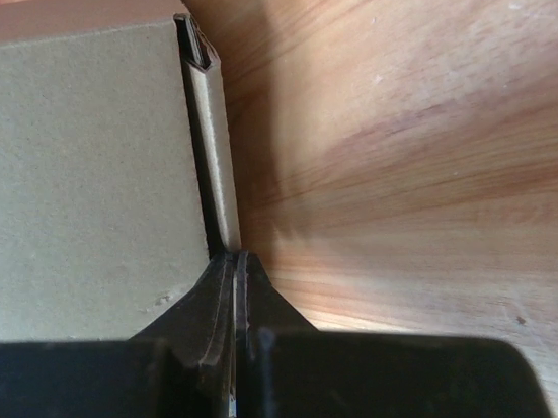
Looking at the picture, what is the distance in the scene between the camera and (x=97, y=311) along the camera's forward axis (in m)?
0.138

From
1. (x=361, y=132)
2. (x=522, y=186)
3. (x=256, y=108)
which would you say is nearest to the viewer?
(x=522, y=186)

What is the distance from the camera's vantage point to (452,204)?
0.099 meters

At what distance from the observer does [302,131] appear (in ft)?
0.408

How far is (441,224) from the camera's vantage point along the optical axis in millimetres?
104

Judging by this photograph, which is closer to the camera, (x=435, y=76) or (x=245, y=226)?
(x=435, y=76)

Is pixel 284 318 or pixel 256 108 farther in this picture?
pixel 256 108

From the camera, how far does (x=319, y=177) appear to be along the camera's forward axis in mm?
129

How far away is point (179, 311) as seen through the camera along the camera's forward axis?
0.089 meters

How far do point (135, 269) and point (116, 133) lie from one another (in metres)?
0.045

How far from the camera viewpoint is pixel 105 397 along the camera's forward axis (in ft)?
0.098

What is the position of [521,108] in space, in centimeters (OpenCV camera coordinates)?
(4.1, -1.7, 7.9)

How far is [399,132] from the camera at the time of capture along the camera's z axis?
0.100 meters

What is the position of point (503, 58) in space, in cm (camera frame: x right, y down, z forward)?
(3.8, -2.5, 7.7)

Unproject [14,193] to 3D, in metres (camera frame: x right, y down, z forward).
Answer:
(-0.073, -0.004, 0.113)

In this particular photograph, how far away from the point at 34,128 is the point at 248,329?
0.252ft

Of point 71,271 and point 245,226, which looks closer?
point 71,271

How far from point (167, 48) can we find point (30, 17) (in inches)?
1.78

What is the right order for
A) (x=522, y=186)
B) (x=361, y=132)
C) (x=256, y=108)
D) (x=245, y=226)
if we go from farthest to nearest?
(x=245, y=226)
(x=256, y=108)
(x=361, y=132)
(x=522, y=186)

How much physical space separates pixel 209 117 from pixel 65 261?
0.062 metres

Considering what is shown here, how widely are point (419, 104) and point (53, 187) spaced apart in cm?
9.5

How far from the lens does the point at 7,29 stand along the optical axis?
105mm
